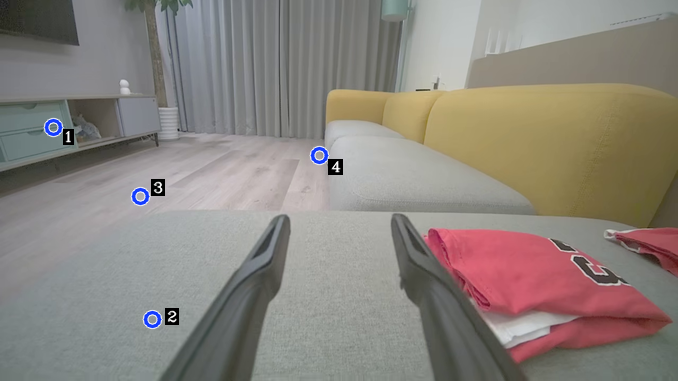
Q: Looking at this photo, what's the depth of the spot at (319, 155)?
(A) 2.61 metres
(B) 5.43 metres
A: (A)
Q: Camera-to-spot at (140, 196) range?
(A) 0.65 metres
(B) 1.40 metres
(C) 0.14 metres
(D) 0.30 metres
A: (B)
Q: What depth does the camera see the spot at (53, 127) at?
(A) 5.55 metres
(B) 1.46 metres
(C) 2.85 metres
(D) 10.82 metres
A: (B)
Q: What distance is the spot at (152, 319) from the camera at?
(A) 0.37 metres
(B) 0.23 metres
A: (B)
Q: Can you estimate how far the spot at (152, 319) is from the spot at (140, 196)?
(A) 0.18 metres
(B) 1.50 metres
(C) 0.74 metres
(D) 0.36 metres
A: (B)
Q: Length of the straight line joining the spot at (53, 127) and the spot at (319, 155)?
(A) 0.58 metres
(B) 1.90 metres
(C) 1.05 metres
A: (B)
